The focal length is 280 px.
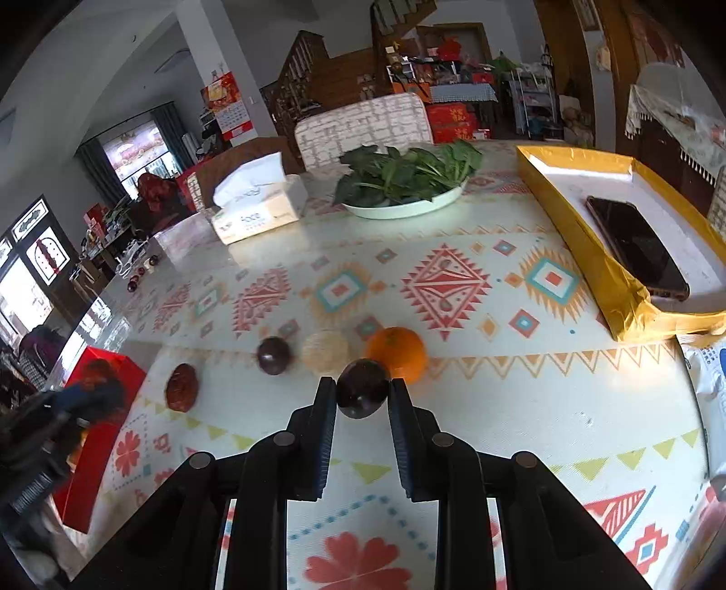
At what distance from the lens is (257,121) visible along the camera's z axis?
6.705ft

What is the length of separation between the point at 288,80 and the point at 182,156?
4.275 m

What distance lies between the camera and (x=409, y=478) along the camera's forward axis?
6.4 centimetres

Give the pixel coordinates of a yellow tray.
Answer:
(603,272)

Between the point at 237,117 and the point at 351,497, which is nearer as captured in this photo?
the point at 351,497

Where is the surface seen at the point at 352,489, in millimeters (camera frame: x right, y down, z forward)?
(-3, 95, 129)

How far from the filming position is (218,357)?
0.767 feet

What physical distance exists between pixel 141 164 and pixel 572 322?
7.170 meters

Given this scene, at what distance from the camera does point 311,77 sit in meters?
2.983

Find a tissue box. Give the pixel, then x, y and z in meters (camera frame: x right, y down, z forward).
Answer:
(254, 213), at (-0.152, -0.147, 0.370)

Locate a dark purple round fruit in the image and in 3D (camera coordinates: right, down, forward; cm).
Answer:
[361,394], at (0.1, 3.4, 11.3)

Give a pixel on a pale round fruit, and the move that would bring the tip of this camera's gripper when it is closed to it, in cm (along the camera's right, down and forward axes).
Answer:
(325, 354), offset (-2.1, -1.1, 4.0)

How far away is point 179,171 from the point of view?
5.019 m

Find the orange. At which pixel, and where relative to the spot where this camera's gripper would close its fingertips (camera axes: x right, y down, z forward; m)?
(399, 351), offset (0.021, -0.016, 0.019)

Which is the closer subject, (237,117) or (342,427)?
(342,427)

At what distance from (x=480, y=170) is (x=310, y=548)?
47.2 centimetres

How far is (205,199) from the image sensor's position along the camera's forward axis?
2.911 feet

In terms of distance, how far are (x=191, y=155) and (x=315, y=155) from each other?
686.5cm

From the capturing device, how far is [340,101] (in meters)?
2.851

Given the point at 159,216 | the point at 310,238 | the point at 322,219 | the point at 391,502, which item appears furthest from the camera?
the point at 159,216

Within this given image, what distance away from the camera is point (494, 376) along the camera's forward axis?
0.149 m

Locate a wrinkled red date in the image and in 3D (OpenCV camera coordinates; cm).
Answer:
(181, 386), at (-14.7, 6.1, 19.2)

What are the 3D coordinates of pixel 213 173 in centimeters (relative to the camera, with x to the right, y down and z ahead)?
(-53.6, -51.8, 83.3)
